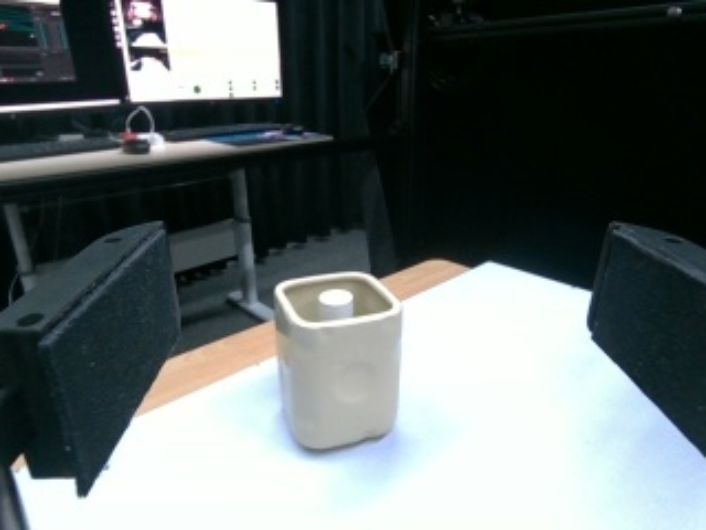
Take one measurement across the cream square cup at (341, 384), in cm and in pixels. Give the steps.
True span ≈ 12.9 cm
Edge pixels: (335, 275), (345, 445)
Span in the image = sqrt((345 - 335)^2 + (445 - 275)^2) = 170 px
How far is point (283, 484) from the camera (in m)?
0.327
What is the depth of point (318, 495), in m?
0.317
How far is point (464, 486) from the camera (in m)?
0.322
